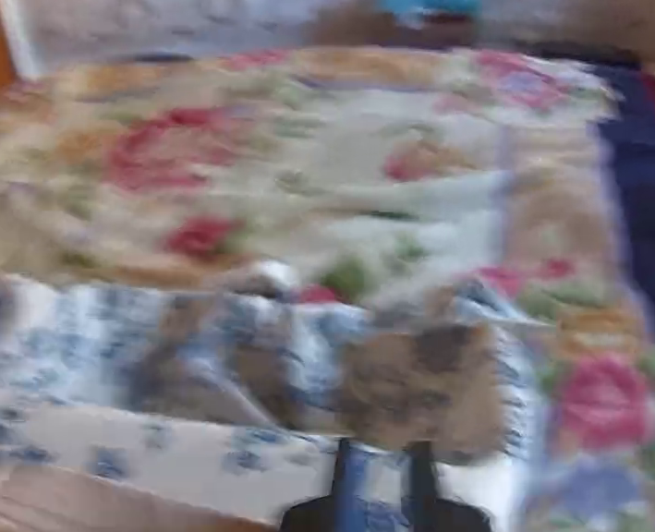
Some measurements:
Q1. please estimate depth for the spot at pixel (90, 112)
Answer in a sentence.
A1. The camera is 1.084 m from the spot at pixel (90, 112).

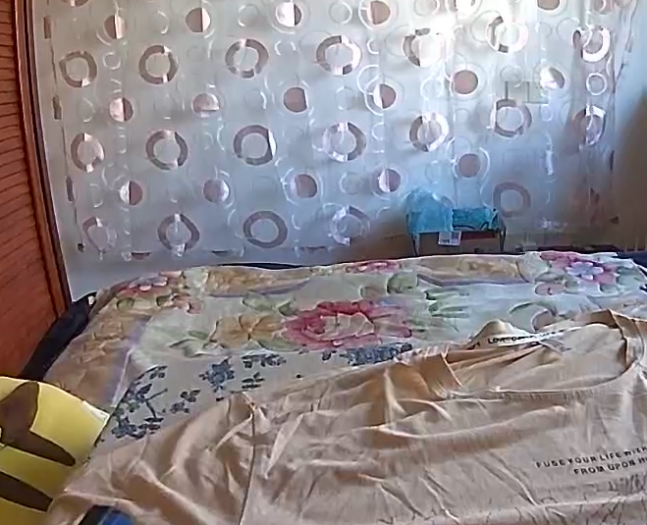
Q2. please estimate depth for the spot at pixel (453, 484)
Answer in a sentence.
A2. The camera is 0.330 m from the spot at pixel (453, 484).

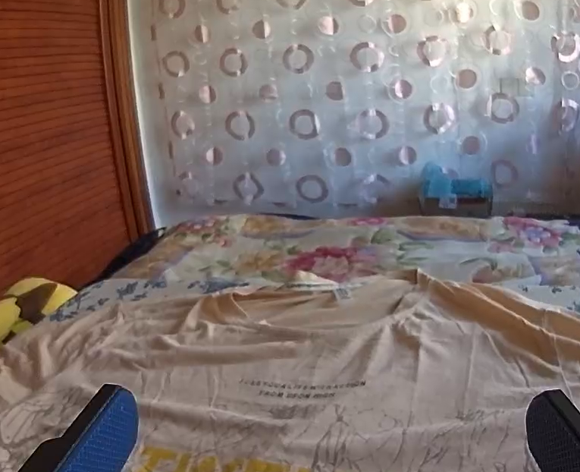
Q3. please estimate depth for the spot at pixel (199, 32)
Answer in a sentence.
A3. The camera is 2.120 m from the spot at pixel (199, 32).

